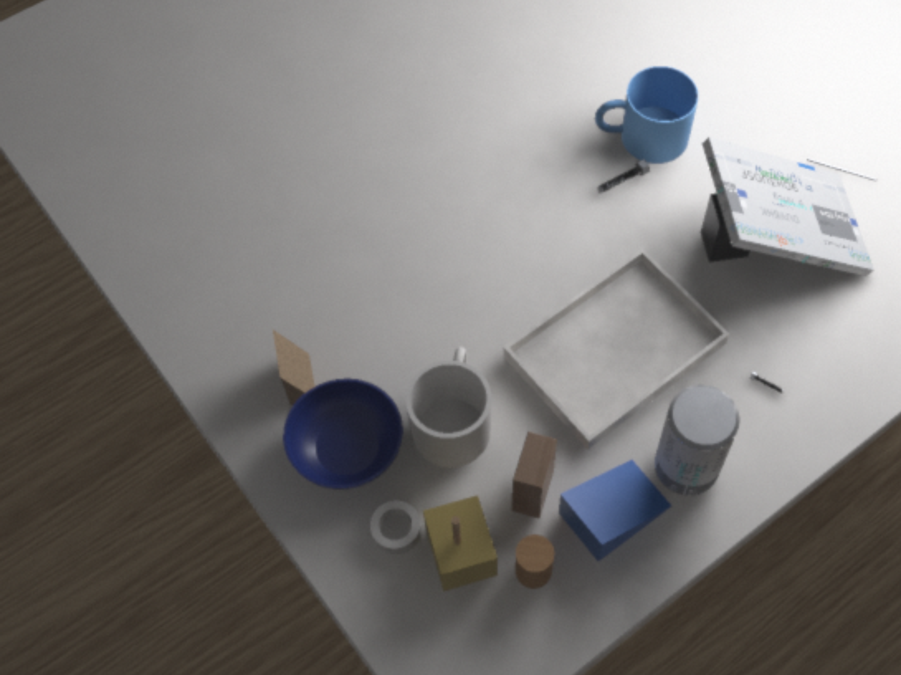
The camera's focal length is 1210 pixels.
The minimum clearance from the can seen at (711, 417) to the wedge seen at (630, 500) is 0.7 cm.
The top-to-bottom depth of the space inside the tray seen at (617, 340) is 1.8 cm.
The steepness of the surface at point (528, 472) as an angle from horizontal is 0°.
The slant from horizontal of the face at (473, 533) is 0°.
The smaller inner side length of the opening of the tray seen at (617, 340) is 12.7 cm.
